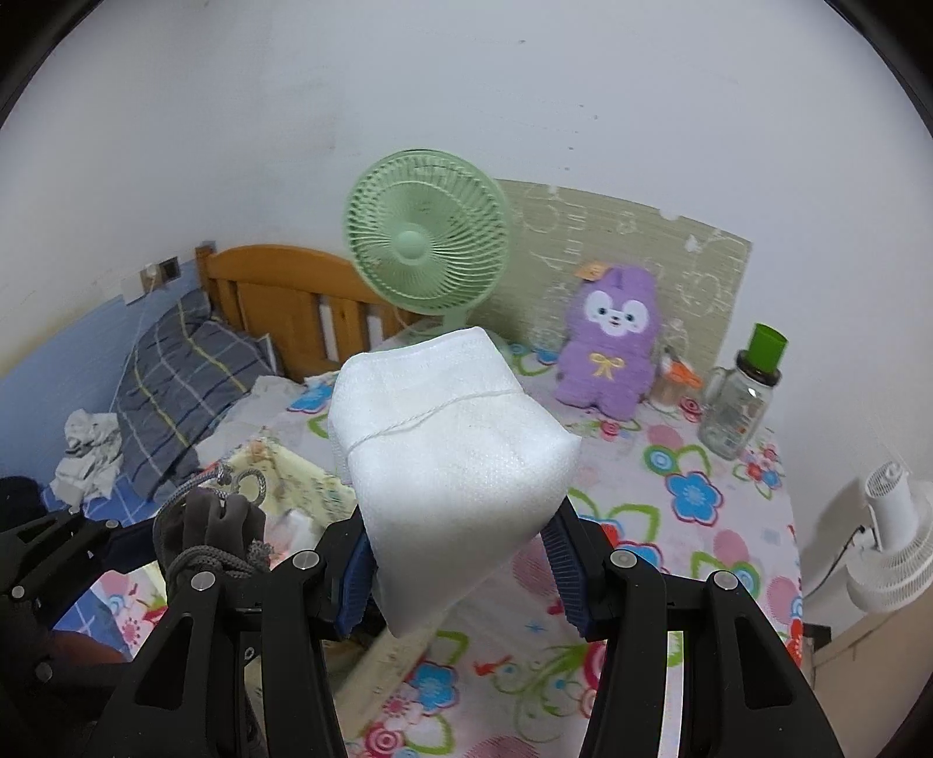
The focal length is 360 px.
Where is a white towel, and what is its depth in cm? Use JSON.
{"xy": [458, 467], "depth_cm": 9.2}
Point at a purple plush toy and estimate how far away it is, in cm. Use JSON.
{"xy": [613, 316], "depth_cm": 45.1}
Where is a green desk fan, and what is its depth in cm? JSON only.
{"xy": [425, 224], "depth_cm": 36.3}
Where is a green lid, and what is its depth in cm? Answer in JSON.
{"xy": [765, 348], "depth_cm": 32.4}
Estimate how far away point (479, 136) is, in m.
0.474
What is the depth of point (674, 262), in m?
0.446
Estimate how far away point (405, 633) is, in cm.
10.2
